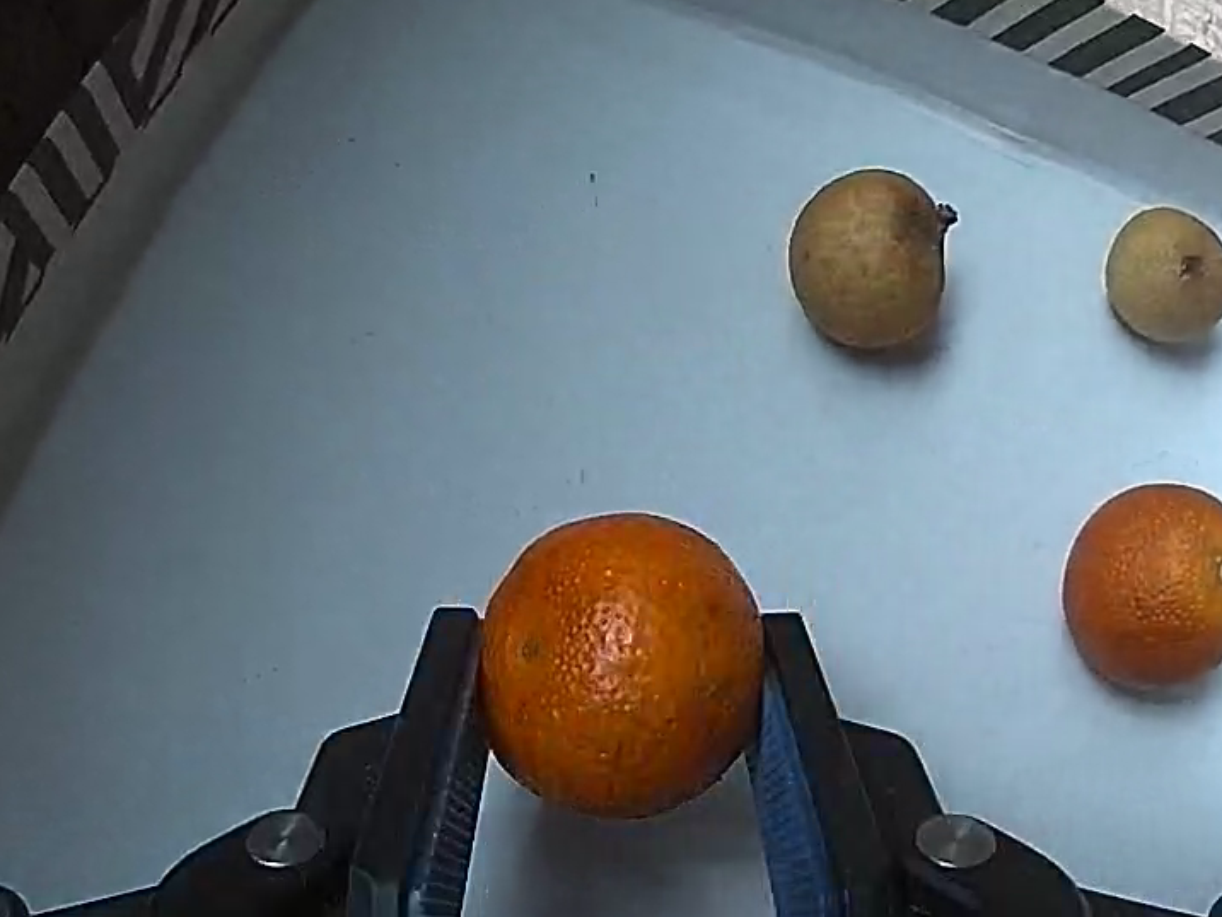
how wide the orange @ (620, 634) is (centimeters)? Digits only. 2.9
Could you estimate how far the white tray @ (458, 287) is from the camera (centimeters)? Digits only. 17.3
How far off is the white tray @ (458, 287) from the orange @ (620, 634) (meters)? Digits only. 0.086
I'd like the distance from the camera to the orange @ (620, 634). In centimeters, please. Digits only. 10.2
